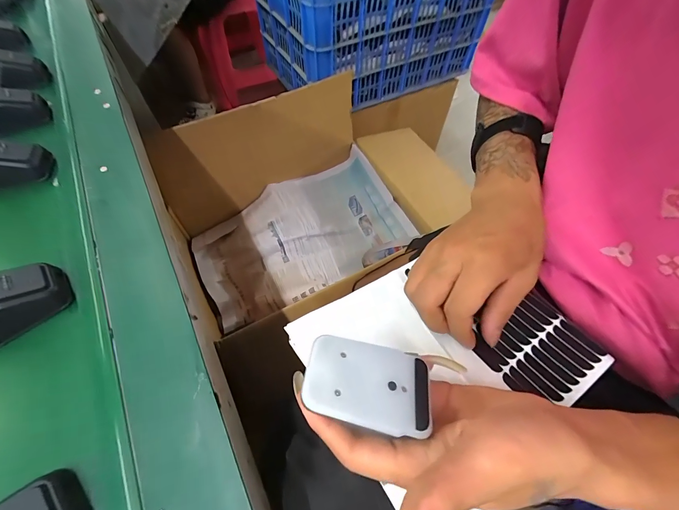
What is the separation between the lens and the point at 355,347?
0.181 m

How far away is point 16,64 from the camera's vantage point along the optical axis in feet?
1.268

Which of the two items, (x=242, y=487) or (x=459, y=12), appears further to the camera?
(x=459, y=12)

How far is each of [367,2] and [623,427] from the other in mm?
826

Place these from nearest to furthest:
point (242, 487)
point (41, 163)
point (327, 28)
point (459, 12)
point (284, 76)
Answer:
point (242, 487), point (41, 163), point (327, 28), point (459, 12), point (284, 76)

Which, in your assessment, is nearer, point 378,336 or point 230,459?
point 230,459

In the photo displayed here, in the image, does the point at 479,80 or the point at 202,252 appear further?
the point at 202,252

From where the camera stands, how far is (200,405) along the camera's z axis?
0.201 meters

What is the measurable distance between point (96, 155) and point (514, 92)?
0.435 m

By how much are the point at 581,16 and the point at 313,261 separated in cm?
57.9

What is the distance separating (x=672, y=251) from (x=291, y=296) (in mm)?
581

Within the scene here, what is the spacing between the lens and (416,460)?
15.5cm

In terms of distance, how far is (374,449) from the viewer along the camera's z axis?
162mm

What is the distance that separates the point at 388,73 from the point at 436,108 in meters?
0.239

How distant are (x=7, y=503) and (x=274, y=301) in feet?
1.670

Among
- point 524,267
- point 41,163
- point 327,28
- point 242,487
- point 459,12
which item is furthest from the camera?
point 459,12

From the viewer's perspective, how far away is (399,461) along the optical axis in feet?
0.512

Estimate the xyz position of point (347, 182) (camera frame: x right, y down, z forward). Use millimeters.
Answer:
(22, -196, 850)

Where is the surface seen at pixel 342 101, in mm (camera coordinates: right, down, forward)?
(7, -374, 764)

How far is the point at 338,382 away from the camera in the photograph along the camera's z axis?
0.543ft

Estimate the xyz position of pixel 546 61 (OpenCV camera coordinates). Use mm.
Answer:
(185, -173, 281)

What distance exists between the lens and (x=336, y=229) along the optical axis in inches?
31.46

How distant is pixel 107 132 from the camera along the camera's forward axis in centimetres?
36.1
